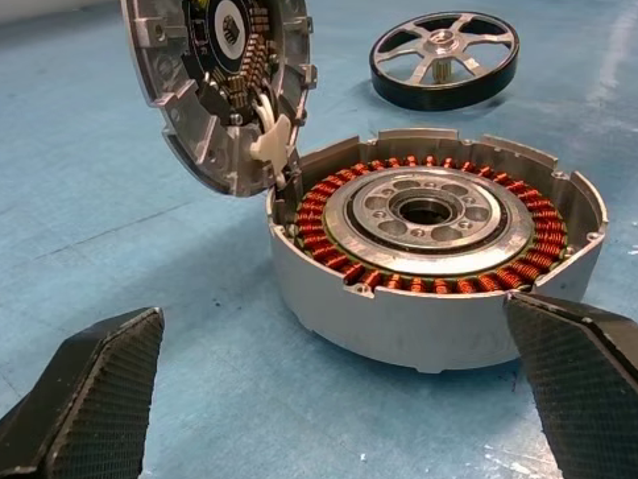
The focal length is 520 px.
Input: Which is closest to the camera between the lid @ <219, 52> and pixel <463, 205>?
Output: the lid @ <219, 52>
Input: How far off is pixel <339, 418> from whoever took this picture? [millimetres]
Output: 131 mm
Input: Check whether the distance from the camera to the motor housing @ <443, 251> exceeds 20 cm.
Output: nope
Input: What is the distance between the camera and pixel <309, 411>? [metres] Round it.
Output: 0.13 m
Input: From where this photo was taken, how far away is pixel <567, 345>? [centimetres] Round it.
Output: 8 cm
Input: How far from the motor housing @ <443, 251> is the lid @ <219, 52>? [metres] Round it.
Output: 0.08 m
